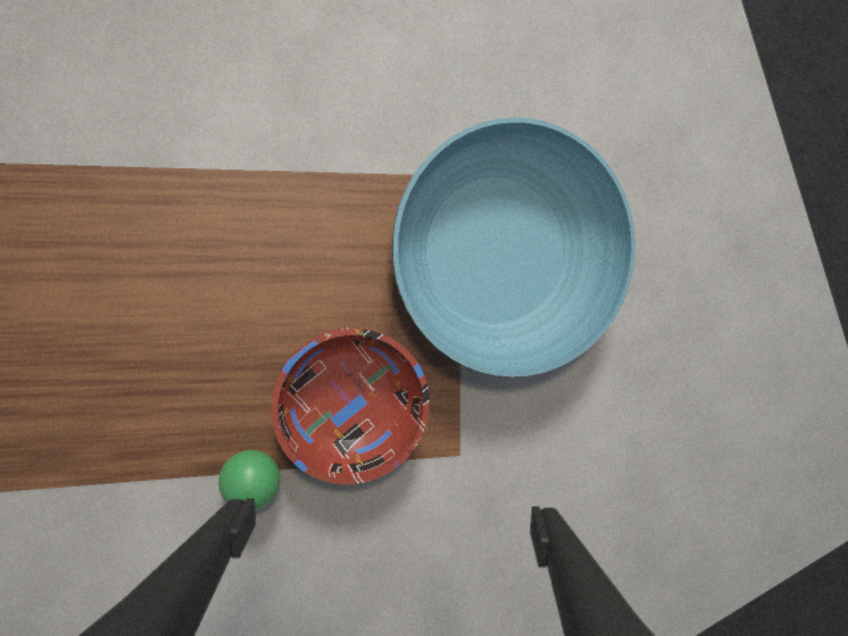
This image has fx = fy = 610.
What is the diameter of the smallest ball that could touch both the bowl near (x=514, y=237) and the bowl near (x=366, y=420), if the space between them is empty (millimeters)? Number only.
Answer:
15
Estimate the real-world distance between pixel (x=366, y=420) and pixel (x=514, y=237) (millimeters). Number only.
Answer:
172
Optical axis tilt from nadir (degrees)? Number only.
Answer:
14
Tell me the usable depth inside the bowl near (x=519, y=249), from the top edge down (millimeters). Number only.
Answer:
45
